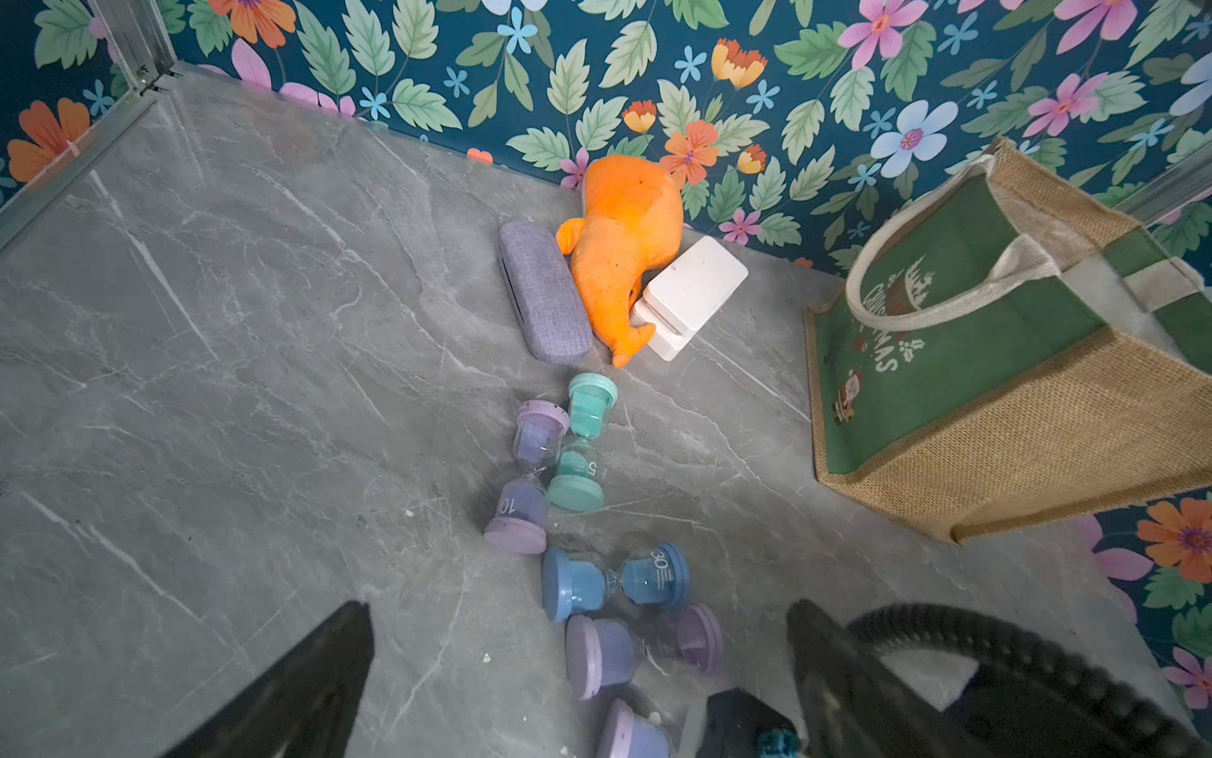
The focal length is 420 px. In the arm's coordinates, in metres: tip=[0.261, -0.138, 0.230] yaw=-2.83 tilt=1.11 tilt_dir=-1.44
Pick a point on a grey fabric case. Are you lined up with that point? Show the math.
Grey fabric case: at (549, 309)
Spot straight below the gripper: (468, 671)
Offset right in the picture ≈ 0.027 m
Offset up in the picture ≈ 0.255 m
Picture right, in the arm's axes = (cos(yaw), sin(yaw)) = (cos(-2.83), sin(-2.83)) = (-0.952, -0.307)
Picture up, in the arm's axes = (-sin(yaw), cos(yaw)) = (0.307, -0.952)
Move = offset right × picture right + offset up × picture up = 0.027 × (-0.952, -0.307) + 0.255 × (0.307, -0.952) = (0.053, -0.251) m
New position = tip + move = (0.261, -0.138) + (0.053, -0.251) = (0.314, -0.389) m
Length of the move = √(0.053² + (-0.251)²) = 0.257 m
Lined up (within 0.02 m)? 0.257 ≥ 0.02, so no
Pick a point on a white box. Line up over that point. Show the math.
White box: at (704, 275)
Spot straight below the gripper: (468, 671)
Offset right in the picture ≈ 0.188 m
Offset up in the picture ≈ 0.333 m
Picture right, in the arm's axes = (cos(yaw), sin(yaw)) = (cos(-2.83), sin(-2.83)) = (-0.952, -0.307)
Picture up, in the arm's axes = (-sin(yaw), cos(yaw)) = (0.307, -0.952)
Move = offset right × picture right + offset up × picture up = 0.188 × (-0.952, -0.307) + 0.333 × (0.307, -0.952) = (-0.077, -0.375) m
New position = tip + move = (0.261, -0.138) + (-0.077, -0.375) = (0.184, -0.513) m
Length of the move = √((-0.077)² + (-0.375)²) = 0.383 m
Lined up before moving (within 0.02 m)? 0.383 ≥ 0.02, so no
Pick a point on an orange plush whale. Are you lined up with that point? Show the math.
Orange plush whale: at (625, 240)
Spot straight below the gripper: (468, 671)
Offset right in the picture ≈ 0.091 m
Offset up in the picture ≈ 0.333 m
Picture right, in the arm's axes = (cos(yaw), sin(yaw)) = (cos(-2.83), sin(-2.83)) = (-0.952, -0.307)
Picture up, in the arm's axes = (-sin(yaw), cos(yaw)) = (0.307, -0.952)
Move = offset right × picture right + offset up × picture up = 0.091 × (-0.952, -0.307) + 0.333 × (0.307, -0.952) = (0.016, -0.345) m
New position = tip + move = (0.261, -0.138) + (0.016, -0.345) = (0.277, -0.483) m
Length of the move = √(0.016² + (-0.345)²) = 0.345 m
Lined up (within 0.02 m)? 0.345 ≥ 0.02, so no
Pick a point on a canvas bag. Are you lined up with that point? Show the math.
Canvas bag: at (999, 414)
Spot straight below the gripper: (468, 671)
Offset right in the picture ≈ 0.350 m
Offset up in the picture ≈ 0.149 m
Picture right, in the arm's axes = (cos(yaw), sin(yaw)) = (cos(-2.83), sin(-2.83)) = (-0.952, -0.307)
Picture up, in the arm's axes = (-sin(yaw), cos(yaw)) = (0.307, -0.952)
Move = offset right × picture right + offset up × picture up = 0.350 × (-0.952, -0.307) + 0.149 × (0.307, -0.952) = (-0.287, -0.249) m
New position = tip + move = (0.261, -0.138) + (-0.287, -0.249) = (-0.026, -0.387) m
Length of the move = √((-0.287)² + (-0.249)²) = 0.380 m
Lined up (within 0.02 m)? 0.380 ≥ 0.02, so no
